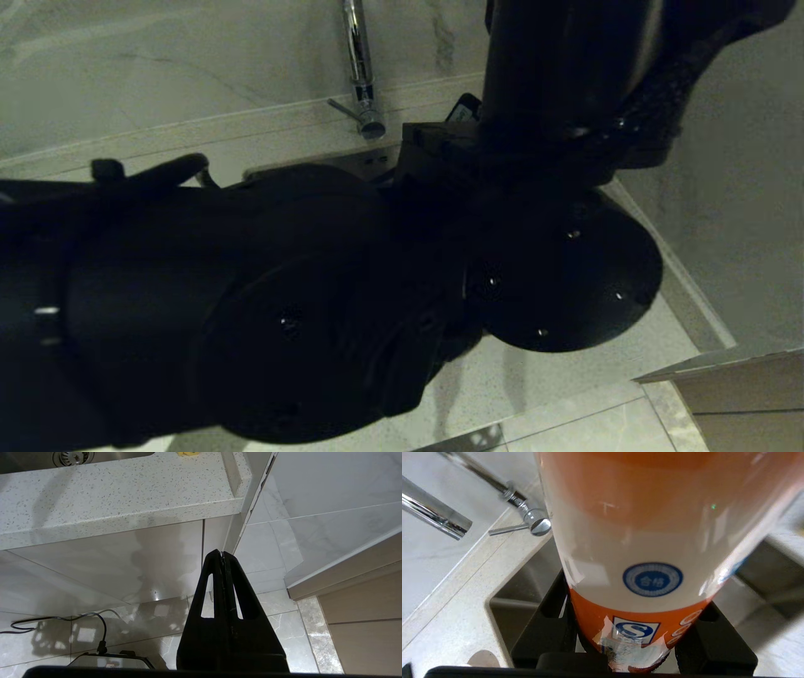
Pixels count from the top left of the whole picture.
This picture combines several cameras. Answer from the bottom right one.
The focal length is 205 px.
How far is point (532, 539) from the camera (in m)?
0.497
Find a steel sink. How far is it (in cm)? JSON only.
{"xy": [527, 580], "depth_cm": 53.3}
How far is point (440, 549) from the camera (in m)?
0.451
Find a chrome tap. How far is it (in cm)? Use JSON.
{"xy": [433, 518], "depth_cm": 18.4}
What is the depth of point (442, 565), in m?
0.480
